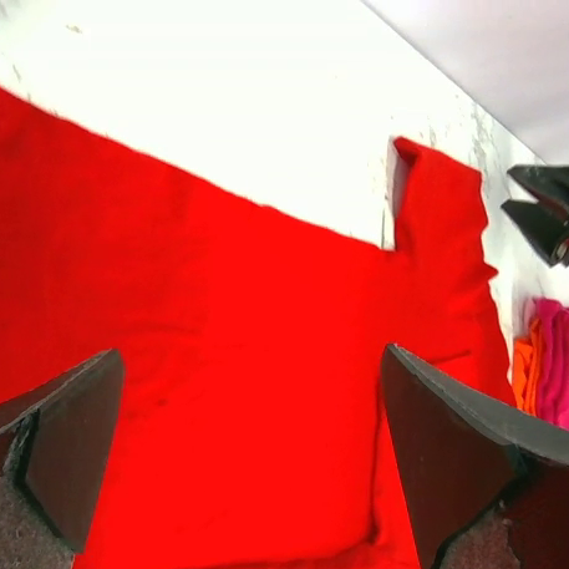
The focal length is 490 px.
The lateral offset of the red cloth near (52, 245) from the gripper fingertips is four inches left.
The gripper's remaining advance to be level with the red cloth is five inches.
